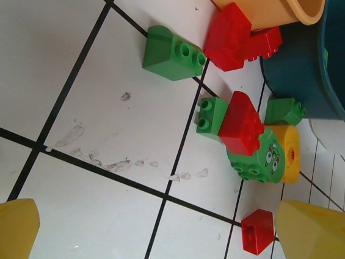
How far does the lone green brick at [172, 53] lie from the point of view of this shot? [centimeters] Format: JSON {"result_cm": 15.0}
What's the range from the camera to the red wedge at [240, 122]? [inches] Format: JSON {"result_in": 7.6}
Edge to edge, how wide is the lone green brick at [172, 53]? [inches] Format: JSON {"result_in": 1.7}
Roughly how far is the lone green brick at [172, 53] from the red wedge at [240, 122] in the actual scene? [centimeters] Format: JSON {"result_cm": 8.3}
